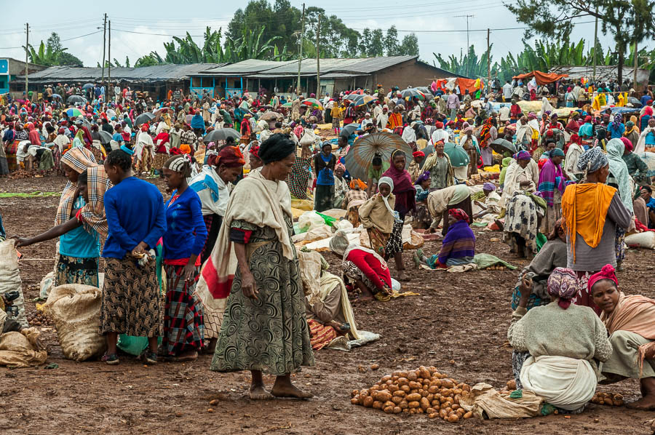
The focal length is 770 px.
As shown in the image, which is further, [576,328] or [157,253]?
[157,253]

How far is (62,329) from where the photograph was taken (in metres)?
5.50

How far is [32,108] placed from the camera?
40000 millimetres

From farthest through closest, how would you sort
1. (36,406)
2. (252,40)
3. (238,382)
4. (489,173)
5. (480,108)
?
1. (252,40)
2. (480,108)
3. (489,173)
4. (238,382)
5. (36,406)

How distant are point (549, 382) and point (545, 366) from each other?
0.09 metres

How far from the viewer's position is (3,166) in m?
21.4

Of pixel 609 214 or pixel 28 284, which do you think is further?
pixel 28 284

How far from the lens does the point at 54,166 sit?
22.3 meters

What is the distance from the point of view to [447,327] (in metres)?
7.26

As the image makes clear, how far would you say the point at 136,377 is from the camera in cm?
512

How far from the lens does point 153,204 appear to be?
5.35 m

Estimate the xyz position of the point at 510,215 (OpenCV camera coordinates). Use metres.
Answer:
(2.52, -0.03, 10.65)

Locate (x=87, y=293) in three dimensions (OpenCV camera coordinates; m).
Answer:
(-1.72, 0.55, 5.54)

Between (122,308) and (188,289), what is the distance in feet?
1.60

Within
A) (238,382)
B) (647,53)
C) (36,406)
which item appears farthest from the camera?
(647,53)

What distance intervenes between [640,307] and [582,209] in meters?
1.04

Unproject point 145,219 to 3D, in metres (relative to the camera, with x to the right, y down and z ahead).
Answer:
(-1.25, 0.01, 5.34)

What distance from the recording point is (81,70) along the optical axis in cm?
5778

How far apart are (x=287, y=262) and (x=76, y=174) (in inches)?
90.3

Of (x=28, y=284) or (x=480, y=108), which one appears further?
(x=480, y=108)

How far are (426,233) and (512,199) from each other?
257 centimetres

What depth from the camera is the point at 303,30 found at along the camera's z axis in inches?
1622

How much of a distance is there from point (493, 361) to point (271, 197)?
2598 millimetres
